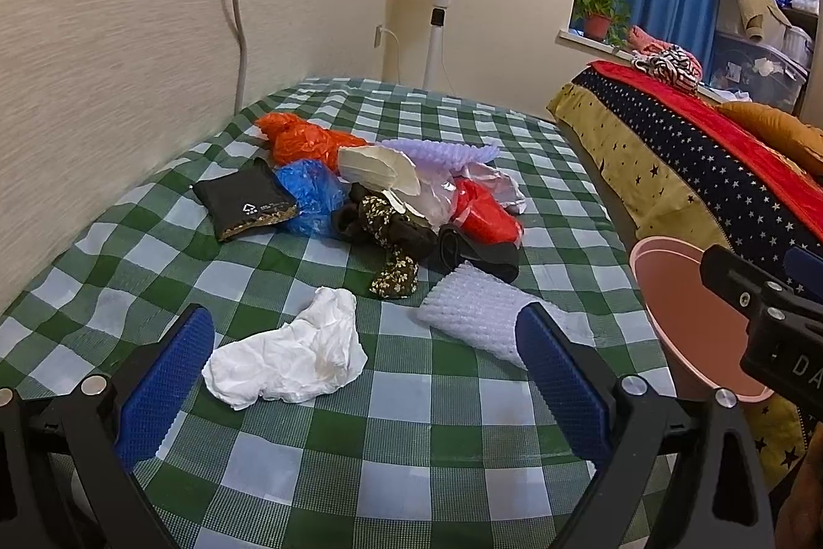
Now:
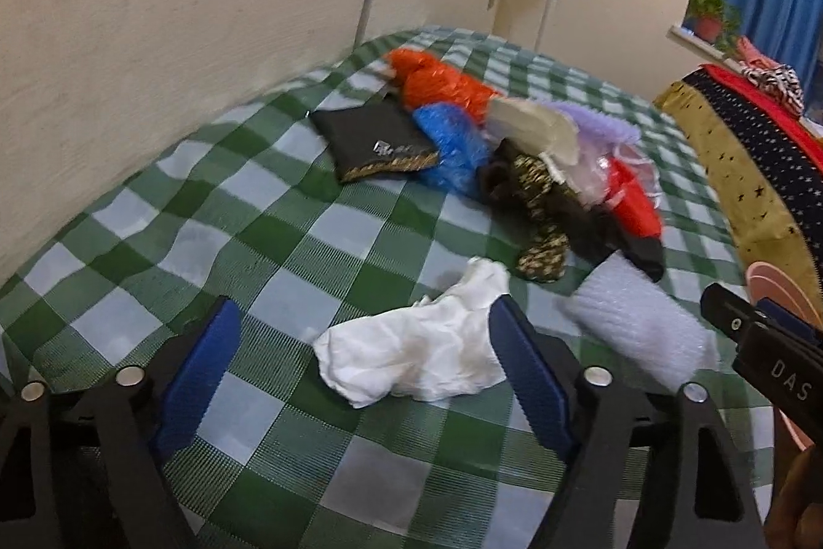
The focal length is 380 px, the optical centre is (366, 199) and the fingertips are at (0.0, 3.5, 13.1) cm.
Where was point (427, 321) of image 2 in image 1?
[282, 340]
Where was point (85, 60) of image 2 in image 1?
[9, 165]
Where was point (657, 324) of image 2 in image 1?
[507, 317]
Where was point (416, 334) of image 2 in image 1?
[273, 351]
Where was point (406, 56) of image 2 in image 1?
[273, 121]
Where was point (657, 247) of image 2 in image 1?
[512, 250]
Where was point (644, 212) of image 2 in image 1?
[497, 220]
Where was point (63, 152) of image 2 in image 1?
[1, 242]
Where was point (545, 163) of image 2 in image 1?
[387, 198]
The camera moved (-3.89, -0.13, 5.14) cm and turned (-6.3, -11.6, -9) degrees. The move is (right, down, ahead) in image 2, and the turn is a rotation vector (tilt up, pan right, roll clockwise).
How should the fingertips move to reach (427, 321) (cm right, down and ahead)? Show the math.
Match in image 1: (282, 340)
Lens distortion: too large to triangulate
Depth by eye: about 14.8 cm
Right of the camera: about 2.5 cm
Down from the camera: about 4.9 cm
Offset = (right, down, depth) - fingertips = (2.5, 4.9, 14.8) - (0.0, 3.5, 13.1) = (2.5, 1.4, 1.7) cm
Between the fingers? no
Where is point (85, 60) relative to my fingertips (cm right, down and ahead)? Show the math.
Match in image 1: (9, 165)
Lens distortion: too large to triangulate
Depth by eye: about 15.0 cm
Right of the camera: about -14.9 cm
Down from the camera: about -7.4 cm
Offset = (right, down, depth) - fingertips = (-14.9, -7.4, 15.0) - (0.0, 3.5, 13.1) = (-14.9, -10.9, 1.9) cm
Between the fingers? no
